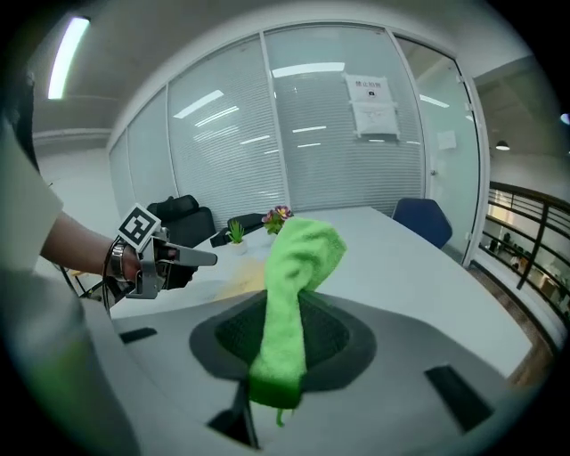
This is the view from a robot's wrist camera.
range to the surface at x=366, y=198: 858 mm
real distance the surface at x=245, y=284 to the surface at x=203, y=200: 1121 mm
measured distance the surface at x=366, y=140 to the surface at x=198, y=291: 1167 mm
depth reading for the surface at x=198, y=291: 304 mm
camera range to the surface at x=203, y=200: 1100 mm
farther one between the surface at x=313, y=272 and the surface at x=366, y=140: the surface at x=366, y=140
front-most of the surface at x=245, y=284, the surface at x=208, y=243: the surface at x=245, y=284
